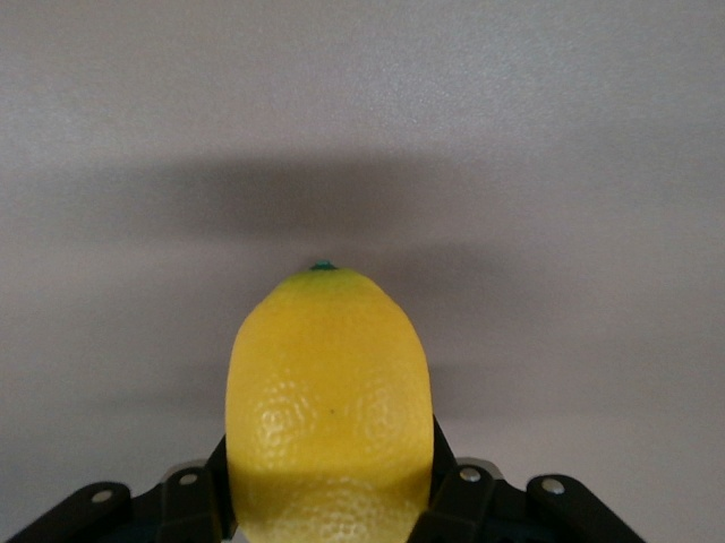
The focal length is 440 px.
How far away does the spot at (x=590, y=523) sit from the point where this was shot? Answer: 93 mm
What depth would a depth sensor at the camera report for the spot at (x=535, y=152)? Answer: 149 mm
What is the depth value of the spot at (x=460, y=425)? Answer: 181 mm
Can you estimate how far the spot at (x=179, y=136) is from the spot at (x=590, y=523)? Answer: 162 mm
